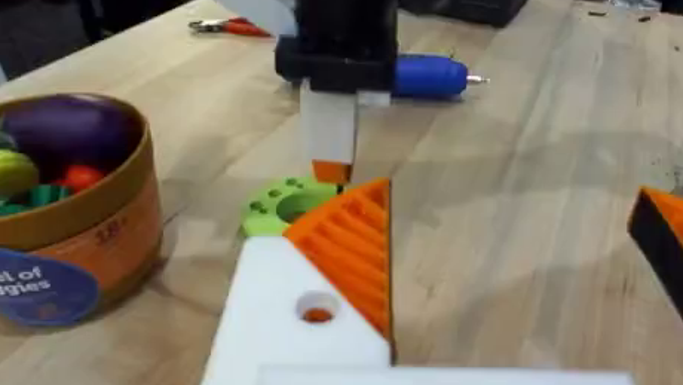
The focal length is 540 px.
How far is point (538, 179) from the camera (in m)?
0.487
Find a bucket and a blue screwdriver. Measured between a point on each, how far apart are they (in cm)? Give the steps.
Bucket: pixel (77, 260), depth: about 30.8 cm
Blue screwdriver: pixel (425, 76), depth: about 57.2 cm
Difference in the image plane: about 26.7 cm
Depth difference = 57.2 - 30.8 = 26.4 cm
Straight-line distance = sqrt(difference in the image plane^2 + depth difference^2) = sqrt(26.7^2 + 26.4^2) = 37.5 cm
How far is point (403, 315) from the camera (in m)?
0.356
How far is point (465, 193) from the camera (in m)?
0.464
